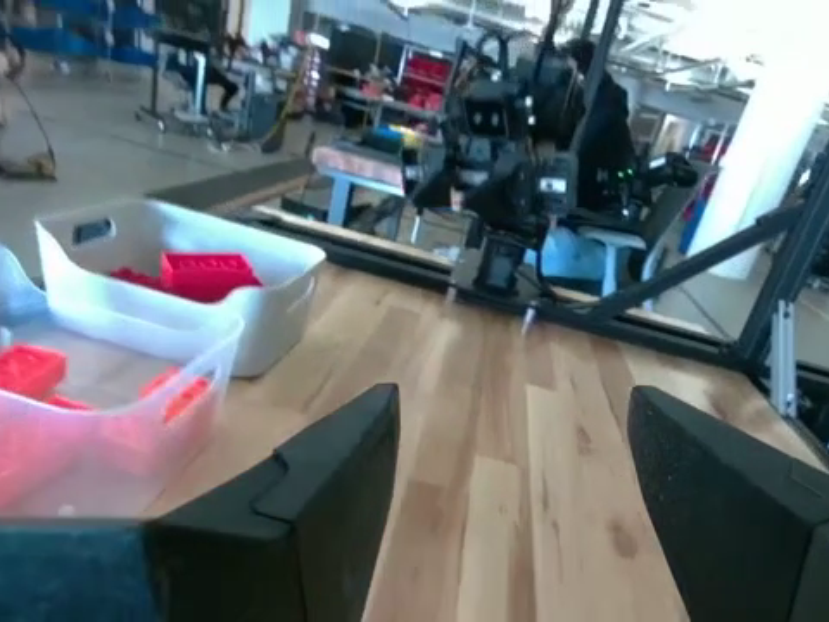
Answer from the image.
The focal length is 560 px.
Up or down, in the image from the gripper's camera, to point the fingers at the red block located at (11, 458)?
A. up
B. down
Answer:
B
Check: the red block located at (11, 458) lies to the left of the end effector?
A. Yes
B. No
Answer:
A
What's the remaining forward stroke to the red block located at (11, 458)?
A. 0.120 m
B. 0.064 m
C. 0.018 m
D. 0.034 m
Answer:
A
